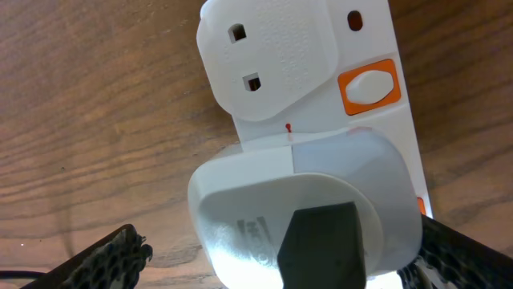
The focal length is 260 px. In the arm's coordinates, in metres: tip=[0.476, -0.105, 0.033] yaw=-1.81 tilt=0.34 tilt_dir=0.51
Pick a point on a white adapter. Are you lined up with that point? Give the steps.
White adapter: pixel (300, 55)
Where the gripper would land: (253, 239)
Offset right in the picture: about 0.014 m
Offset up in the picture: about 0.065 m
Picture right, in the arm's axes = (cos(yaw), sin(yaw)) = (cos(-1.81), sin(-1.81)) = (-0.237, -0.972)
Picture up, in the arm's axes = (-sin(yaw), cos(yaw)) = (0.972, -0.237)
Move = offset right * picture right + offset up * picture up = 0.014 * (-0.237, -0.972) + 0.065 * (0.972, -0.237) = (0.060, -0.029) m
New position = tip + move = (0.476, -0.105) + (0.060, -0.029) = (0.536, -0.134) m
Length of the move = sqrt(0.060^2 + (-0.029)^2) = 0.067 m
Lined up (within 0.02 m)? 0.067 >= 0.02, so no
